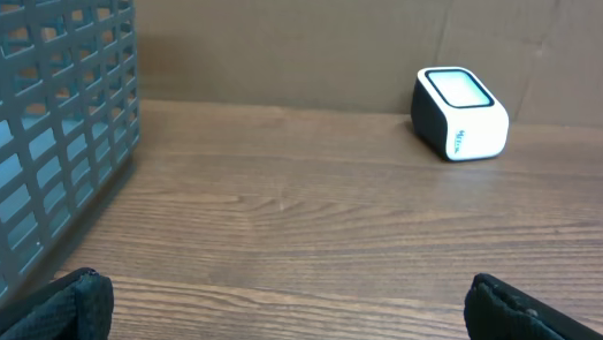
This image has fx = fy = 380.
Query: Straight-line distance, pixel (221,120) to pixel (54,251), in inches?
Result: About 12.5in.
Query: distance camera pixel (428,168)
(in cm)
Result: About 47.6cm.
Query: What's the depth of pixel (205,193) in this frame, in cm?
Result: About 41.0cm.
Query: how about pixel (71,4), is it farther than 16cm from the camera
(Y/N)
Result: Y.
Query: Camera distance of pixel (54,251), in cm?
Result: About 29.9cm.
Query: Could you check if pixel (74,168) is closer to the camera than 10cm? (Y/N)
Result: N.
